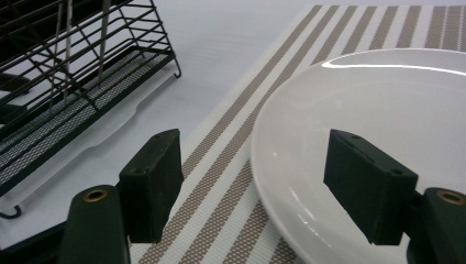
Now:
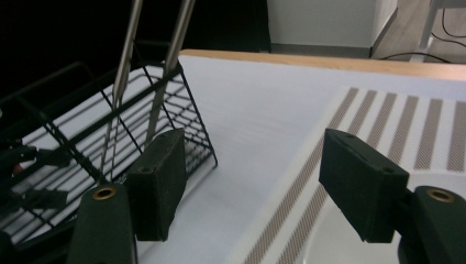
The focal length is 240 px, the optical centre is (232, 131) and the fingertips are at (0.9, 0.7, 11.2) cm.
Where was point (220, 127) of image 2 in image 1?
[185, 46]
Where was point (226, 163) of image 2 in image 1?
[191, 73]
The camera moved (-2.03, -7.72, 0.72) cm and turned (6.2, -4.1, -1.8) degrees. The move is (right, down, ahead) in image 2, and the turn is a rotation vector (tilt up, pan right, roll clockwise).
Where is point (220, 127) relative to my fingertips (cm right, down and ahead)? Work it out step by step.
Match in image 1: (185, 46)
Lens distortion: small
Without the rotation = (185, 46) rotated by (-6.2, 4.1, 1.8) degrees = (206, 74)
Disparity in y = 74 - 127 = -53 px
Pixels from centre = 74 - 131 = -57 px
Depth = (focal length · move down - pixels from centre · move ahead) / disparity = (240 · (-7.72) - (-57) · 0.72) / (-53) = (-1852.8 - (-41.04)) / (-53) = -1811.76 / (-53) = 34.2 cm
Right of the camera = (x - centre x) · depth / focal length = (220 - 232) · 34.2 / 240 = -1.7 cm
Down from the camera = (y - centre y) · depth / focal length = (127 - 131) · 34.2 / 240 = -0.6 cm
From the fingertips = (right, down, depth) - fingertips = (-1.7, -0.6, 34.2) - (0.9, 0.7, 11.2) = (-2.6, -1.3, 23.0) cm
Between the fingers? no
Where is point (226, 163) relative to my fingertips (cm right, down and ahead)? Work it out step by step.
Match in image 1: (191, 73)
Lens distortion: small
Without the rotation = (191, 73) rotated by (-6.2, 4.1, 1.8) degrees = (211, 99)
Disparity in y = 99 - 163 = -64 px
Pixels from centre = 99 - 131 = -32 px
Depth = (focal length · move down - pixels from centre · move ahead) / disparity = (240 · (-7.72) - (-32) · 0.72) / (-64) = (-1852.8 - (-23.04)) / (-64) = -1829.76 / (-64) = 28.6 cm
Right of the camera = (x - centre x) · depth / focal length = (226 - 232) · 28.6 / 240 = -0.7 cm
Down from the camera = (y - centre y) · depth / focal length = (163 - 131) · 28.6 / 240 = 3.8 cm
From the fingertips = (right, down, depth) - fingertips = (-0.7, 3.8, 28.6) - (0.9, 0.7, 11.2) = (-1.6, 3.1, 17.4) cm
Between the fingers? no
